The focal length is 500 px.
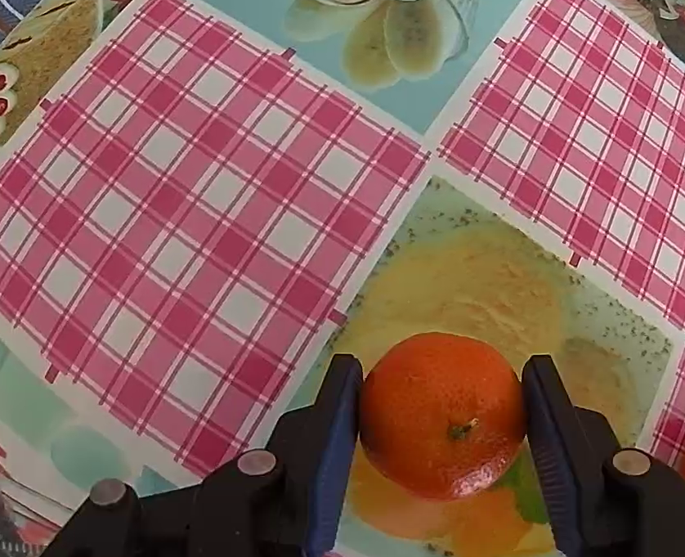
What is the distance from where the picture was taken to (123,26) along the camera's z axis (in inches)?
6.26

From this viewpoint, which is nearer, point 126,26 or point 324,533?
point 324,533

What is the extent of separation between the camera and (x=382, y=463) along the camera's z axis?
109 millimetres

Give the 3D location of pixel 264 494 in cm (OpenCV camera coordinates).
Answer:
(-1.4, 3.5, 7.5)

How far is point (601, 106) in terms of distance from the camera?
178mm

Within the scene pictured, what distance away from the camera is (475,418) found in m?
0.102

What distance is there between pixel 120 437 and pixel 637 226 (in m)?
0.196

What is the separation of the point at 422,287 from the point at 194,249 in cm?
7.1

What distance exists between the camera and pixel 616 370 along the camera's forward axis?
15.6 cm

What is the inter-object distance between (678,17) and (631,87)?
7.9 centimetres

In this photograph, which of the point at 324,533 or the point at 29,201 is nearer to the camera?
the point at 324,533

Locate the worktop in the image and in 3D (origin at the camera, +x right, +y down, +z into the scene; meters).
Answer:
(179, 186), at (-0.052, -0.028, 0.151)

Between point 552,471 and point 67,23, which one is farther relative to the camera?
point 67,23

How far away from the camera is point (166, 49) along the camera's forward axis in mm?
159

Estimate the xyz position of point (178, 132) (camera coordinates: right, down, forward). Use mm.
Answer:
(-55, -46, 154)

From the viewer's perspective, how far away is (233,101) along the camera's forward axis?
0.158 meters

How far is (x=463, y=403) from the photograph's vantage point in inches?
4.04

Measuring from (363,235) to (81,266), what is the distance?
0.091 meters

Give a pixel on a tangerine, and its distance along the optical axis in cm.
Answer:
(442, 415), 10.2 cm
